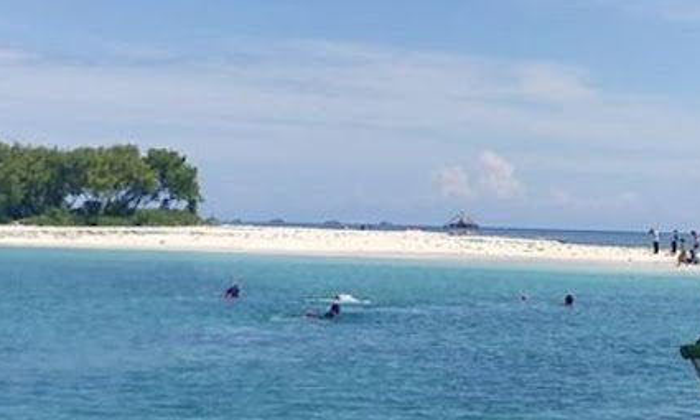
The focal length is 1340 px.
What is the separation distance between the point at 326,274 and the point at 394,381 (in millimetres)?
48613

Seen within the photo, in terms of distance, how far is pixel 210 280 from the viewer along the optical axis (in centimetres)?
6620

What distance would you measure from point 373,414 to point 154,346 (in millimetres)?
12143

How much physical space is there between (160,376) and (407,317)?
61.3 feet

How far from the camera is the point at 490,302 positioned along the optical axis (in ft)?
181

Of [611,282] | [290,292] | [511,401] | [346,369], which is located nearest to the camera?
[511,401]

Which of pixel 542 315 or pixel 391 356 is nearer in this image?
pixel 391 356

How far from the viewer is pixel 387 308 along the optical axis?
4950 centimetres

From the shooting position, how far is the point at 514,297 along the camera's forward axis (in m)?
59.5

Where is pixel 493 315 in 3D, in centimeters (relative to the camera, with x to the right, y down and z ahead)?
(516, 380, 4812)

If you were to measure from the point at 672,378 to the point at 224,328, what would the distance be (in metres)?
15.2

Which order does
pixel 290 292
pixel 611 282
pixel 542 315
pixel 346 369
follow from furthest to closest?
pixel 611 282 → pixel 290 292 → pixel 542 315 → pixel 346 369

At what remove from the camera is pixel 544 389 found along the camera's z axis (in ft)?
88.3

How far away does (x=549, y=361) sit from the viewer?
32474 mm

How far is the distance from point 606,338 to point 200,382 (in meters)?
15.9

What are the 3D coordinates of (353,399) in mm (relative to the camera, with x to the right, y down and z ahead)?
(67, 3517, 25029)

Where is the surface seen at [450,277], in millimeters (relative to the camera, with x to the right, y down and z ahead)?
(5610, 3776, 74794)

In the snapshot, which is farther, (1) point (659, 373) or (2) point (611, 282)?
(2) point (611, 282)

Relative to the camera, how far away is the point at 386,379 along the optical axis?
28.0 meters

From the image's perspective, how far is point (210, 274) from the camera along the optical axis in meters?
72.7

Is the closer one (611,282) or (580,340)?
(580,340)

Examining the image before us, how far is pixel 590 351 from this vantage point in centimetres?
3512

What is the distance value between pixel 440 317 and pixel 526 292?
18.1 metres
